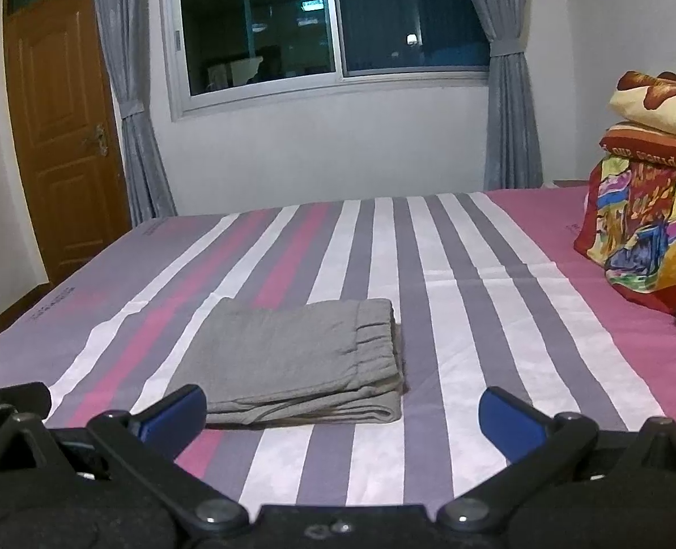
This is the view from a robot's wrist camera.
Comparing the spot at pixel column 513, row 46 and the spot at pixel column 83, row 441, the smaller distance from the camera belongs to the spot at pixel column 83, row 441.
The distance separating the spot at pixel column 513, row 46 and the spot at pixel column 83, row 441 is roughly 2.17 m.
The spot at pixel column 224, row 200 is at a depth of 2.14 m.
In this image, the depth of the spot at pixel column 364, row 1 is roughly 1.80 m.
